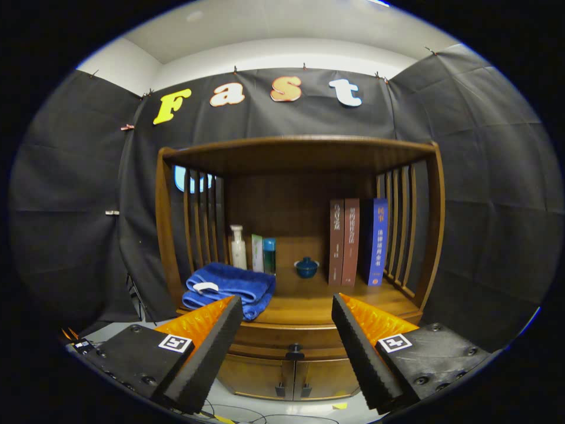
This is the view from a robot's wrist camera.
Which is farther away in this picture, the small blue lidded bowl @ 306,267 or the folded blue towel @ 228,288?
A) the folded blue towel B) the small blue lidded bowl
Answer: B)
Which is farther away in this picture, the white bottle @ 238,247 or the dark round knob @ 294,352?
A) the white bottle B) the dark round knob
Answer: A)
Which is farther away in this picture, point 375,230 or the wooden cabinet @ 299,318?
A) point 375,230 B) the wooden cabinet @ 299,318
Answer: A)
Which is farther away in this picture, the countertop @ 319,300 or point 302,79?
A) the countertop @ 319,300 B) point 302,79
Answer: B)
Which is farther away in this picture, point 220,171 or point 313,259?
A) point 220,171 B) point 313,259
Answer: B)
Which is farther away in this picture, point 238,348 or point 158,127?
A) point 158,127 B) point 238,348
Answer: A)
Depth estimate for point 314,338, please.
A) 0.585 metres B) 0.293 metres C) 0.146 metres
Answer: B)
